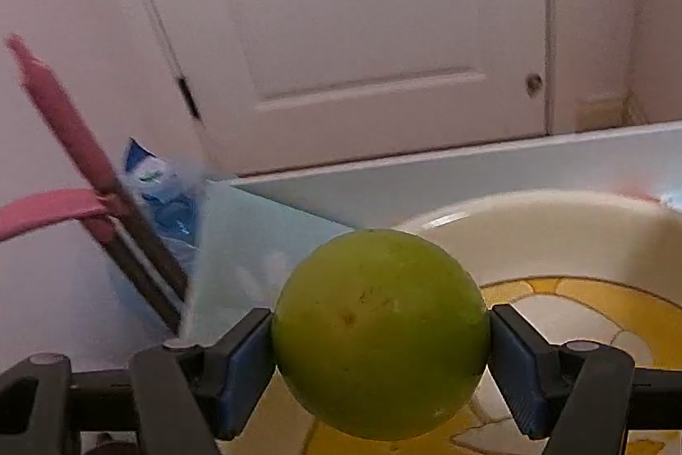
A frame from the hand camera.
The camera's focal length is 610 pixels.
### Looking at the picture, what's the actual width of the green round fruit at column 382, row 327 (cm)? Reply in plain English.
Measured across, the green round fruit at column 382, row 327 comes to 4.8 centimetres.

